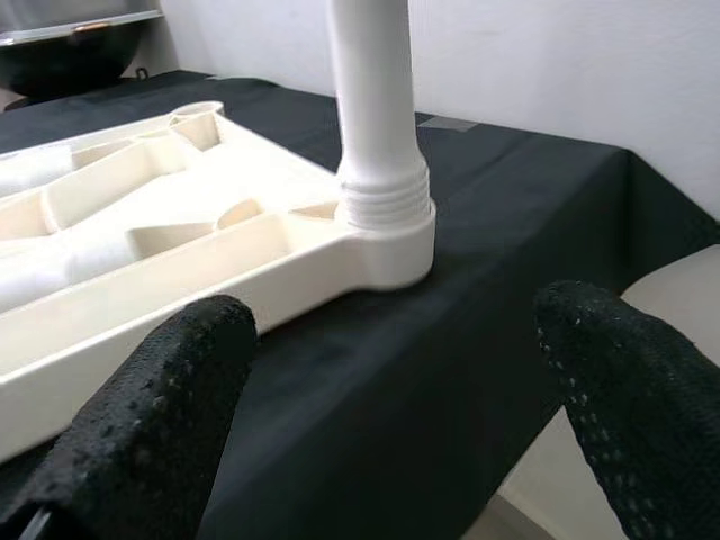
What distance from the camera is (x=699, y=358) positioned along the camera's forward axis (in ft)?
0.221

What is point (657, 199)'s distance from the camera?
38.1 cm

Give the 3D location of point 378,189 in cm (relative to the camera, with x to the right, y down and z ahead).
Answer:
(0.7, -4.0, 22.7)

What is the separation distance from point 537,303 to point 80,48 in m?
0.983

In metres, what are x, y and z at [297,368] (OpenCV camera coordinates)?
(-0.031, 0.046, 0.211)

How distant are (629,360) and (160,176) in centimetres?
39.8

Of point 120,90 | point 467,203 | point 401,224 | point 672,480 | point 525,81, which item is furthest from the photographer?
point 120,90

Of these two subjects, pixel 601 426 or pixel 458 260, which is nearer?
pixel 601 426

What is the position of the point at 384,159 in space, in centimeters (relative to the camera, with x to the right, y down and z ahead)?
(1.0, -5.5, 22.5)

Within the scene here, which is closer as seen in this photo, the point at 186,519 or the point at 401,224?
the point at 186,519

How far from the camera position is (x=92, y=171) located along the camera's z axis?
13.93 inches

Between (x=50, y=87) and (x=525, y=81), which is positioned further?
(x=50, y=87)

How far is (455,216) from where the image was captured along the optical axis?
323 millimetres

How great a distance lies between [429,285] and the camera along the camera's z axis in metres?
0.255

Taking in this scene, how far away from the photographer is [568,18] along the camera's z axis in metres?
0.381

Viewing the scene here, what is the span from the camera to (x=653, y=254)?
15.76 inches

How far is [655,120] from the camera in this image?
14.36 inches

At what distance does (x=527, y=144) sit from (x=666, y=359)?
40.1cm

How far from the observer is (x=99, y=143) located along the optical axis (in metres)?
0.404

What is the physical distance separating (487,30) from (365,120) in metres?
0.300

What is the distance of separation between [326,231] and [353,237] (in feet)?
0.060

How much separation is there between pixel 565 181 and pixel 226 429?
1.126 ft

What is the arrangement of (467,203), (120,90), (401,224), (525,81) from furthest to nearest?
1. (120,90)
2. (525,81)
3. (467,203)
4. (401,224)
